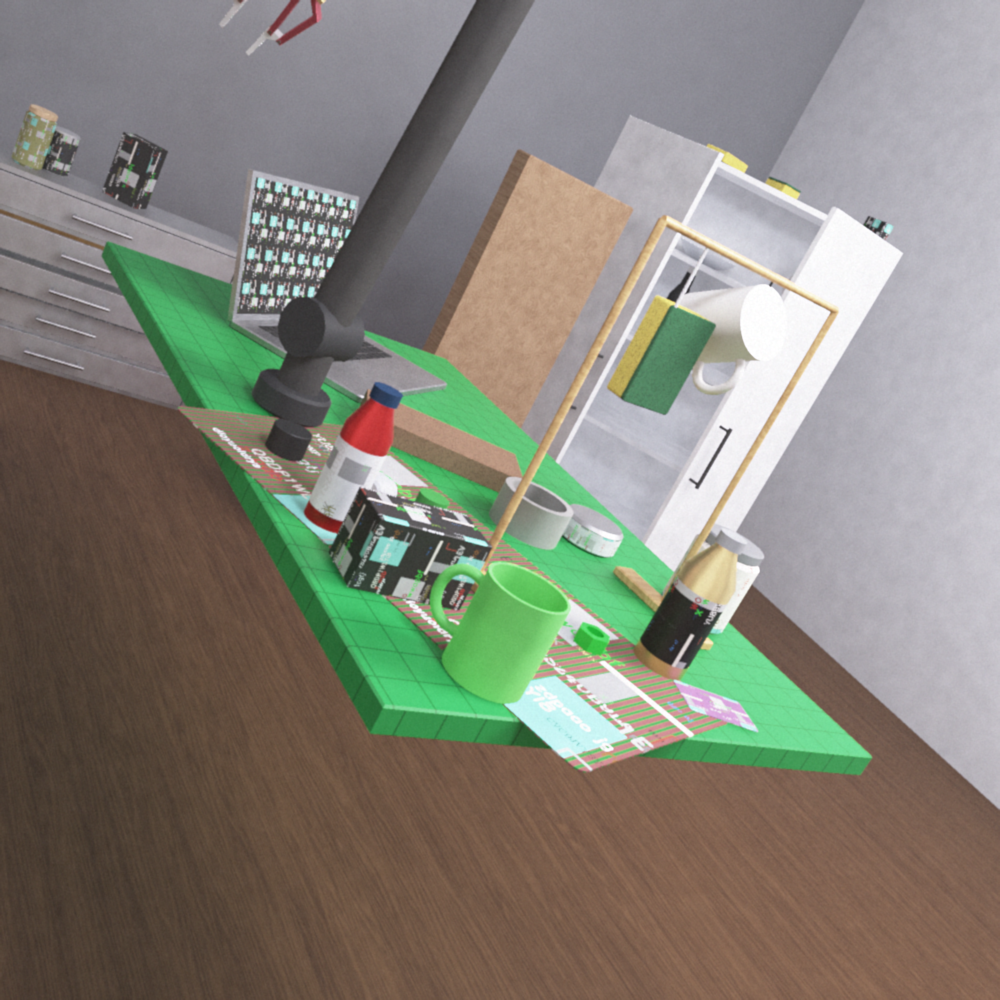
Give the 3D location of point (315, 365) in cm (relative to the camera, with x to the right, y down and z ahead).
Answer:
(-22.0, -16.1, 129.2)

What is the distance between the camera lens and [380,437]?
1034 millimetres

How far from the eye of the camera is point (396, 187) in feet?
3.984

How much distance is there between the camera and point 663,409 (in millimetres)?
1131

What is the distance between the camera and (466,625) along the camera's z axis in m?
0.905

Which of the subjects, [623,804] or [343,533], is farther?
[623,804]

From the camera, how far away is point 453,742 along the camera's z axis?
7.106 feet

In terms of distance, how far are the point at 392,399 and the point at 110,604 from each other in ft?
4.007

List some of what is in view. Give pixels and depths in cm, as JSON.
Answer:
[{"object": "can", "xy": [592, 532], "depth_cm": 137.6}, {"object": "sponge", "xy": [660, 356], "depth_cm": 109.0}]

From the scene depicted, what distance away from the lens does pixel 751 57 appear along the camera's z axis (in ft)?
14.706

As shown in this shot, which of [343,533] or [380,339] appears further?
[380,339]

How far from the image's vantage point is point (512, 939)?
1713 mm

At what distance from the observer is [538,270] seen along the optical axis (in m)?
2.561

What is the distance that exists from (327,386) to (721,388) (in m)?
0.609

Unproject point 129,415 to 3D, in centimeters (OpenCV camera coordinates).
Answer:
(-99.1, -22.6, 289.3)

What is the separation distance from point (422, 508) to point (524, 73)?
3.508 meters

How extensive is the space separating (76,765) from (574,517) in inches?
33.16

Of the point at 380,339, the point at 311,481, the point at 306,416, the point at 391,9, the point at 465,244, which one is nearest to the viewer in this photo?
the point at 311,481
